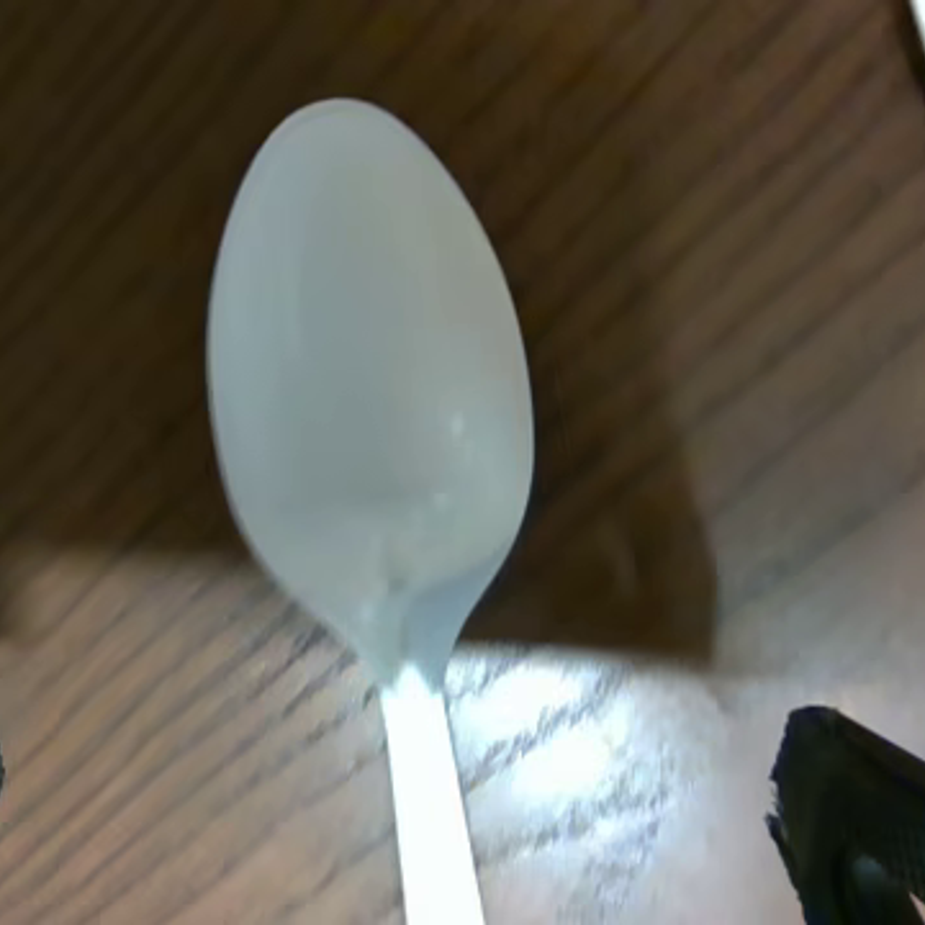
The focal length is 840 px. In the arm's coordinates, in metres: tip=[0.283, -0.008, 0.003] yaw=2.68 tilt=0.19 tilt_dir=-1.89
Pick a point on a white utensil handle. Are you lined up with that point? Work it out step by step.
White utensil handle: pixel (435, 851)
Where the gripper would land: (383, 691)
Offset right in the picture ≈ 0.007 m
Offset up in the picture ≈ -0.026 m
Picture right, in the arm's axes = (cos(yaw), sin(yaw)) = (cos(2.68), sin(2.68)) = (-0.895, 0.445)
Picture up, in the arm's axes = (-sin(yaw), cos(yaw)) = (-0.445, -0.895)
Move = offset right × picture right + offset up × picture up = 0.007 × (-0.895, 0.445) + (-0.026) × (-0.445, -0.895) = (0.005, 0.026) m
Target = tip + move = (0.283, -0.008) + (0.005, 0.026) = (0.288, 0.018) m
Distance to move = √(0.005² + 0.026²) = 0.026 m
Lined up (within 0.02 m)? 0.026 ≥ 0.02, so no
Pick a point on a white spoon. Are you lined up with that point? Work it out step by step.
White spoon: pixel (368, 350)
Where the gripper would land: (383, 691)
Offset right in the picture ≈ -0.003 m
Offset up in the picture ≈ 0.046 m
Picture right, in the arm's axes = (cos(yaw), sin(yaw)) = (cos(2.68), sin(2.68)) = (-0.895, 0.445)
Picture up, in the arm's axes = (-sin(yaw), cos(yaw)) = (-0.445, -0.895)
Move = offset right × picture right + offset up × picture up = -0.003 × (-0.895, 0.445) + 0.046 × (-0.445, -0.895) = (-0.018, -0.043) m
Target = tip + move = (0.283, -0.008) + (-0.018, -0.043) = (0.265, -0.051) m
Distance to move = √((-0.018)² + (-0.043)²) = 0.047 m
Lined up (within 0.02 m)? 0.047 ≥ 0.02, so no
